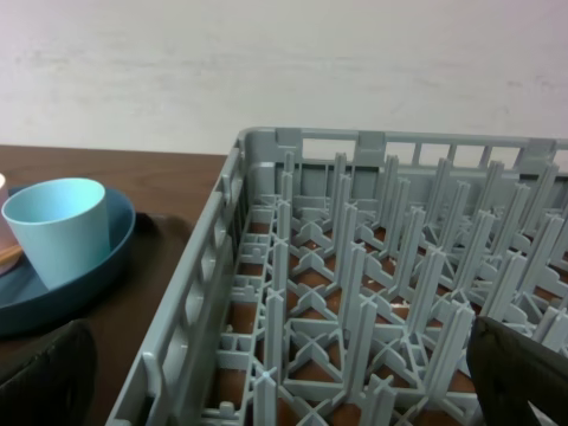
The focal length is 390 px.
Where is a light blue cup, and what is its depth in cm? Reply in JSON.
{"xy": [62, 240], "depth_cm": 29.1}
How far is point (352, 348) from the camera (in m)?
0.238
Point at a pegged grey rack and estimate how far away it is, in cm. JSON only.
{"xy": [457, 228], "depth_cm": 38.6}
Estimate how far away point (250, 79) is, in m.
0.556
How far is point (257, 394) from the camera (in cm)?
18.4
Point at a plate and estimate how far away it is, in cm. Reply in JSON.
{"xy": [20, 307], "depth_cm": 27.4}
